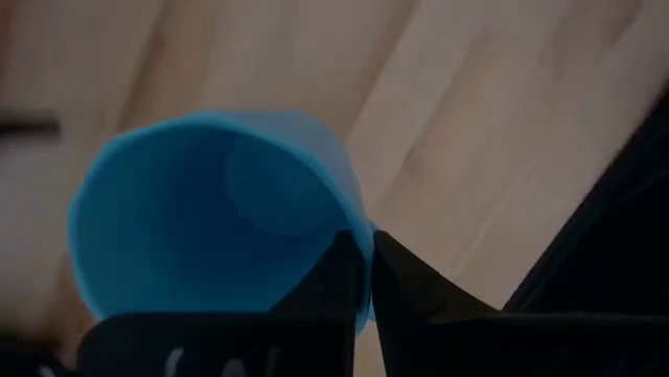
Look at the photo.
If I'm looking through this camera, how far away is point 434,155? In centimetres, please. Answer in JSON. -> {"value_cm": 25.2}
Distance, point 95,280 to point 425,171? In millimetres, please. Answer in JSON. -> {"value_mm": 212}
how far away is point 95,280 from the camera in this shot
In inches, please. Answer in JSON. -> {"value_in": 3.9}
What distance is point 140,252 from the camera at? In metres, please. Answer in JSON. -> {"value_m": 0.115}
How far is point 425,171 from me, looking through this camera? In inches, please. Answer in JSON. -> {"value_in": 10.0}
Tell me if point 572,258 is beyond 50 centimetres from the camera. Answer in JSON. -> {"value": false}
